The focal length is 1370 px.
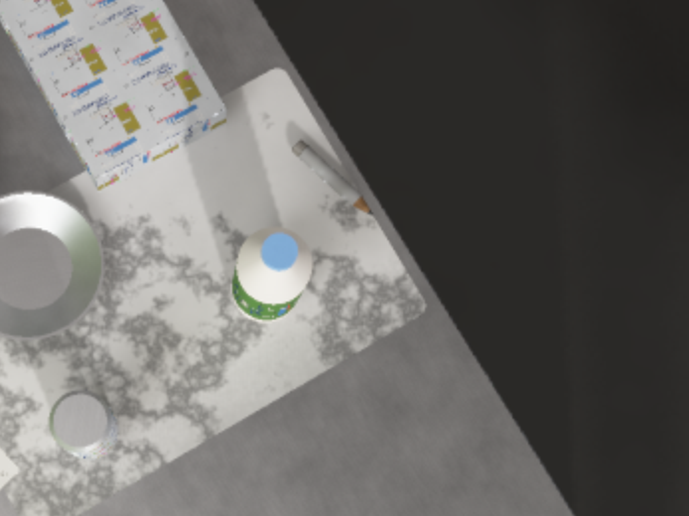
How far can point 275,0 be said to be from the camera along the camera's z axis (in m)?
2.339

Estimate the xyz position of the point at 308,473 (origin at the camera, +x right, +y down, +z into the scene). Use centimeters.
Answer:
(-3.4, 20.3, 128.9)

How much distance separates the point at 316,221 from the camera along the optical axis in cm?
133.3

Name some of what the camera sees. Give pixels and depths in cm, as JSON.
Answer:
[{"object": "box", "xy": [112, 62], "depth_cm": 128.5}, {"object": "can", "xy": [84, 425], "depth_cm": 113.8}]

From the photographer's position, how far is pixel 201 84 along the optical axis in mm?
1291

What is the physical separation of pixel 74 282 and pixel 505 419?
0.432m

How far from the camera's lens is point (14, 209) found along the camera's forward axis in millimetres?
1286

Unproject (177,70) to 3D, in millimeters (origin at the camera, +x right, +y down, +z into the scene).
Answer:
(-157, -177, 1291)

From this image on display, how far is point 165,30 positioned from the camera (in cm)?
129.7

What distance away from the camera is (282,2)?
92.14 inches

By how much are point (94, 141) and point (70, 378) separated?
222mm

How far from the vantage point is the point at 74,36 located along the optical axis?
1.285 m

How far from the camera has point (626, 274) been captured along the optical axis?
7.619 feet
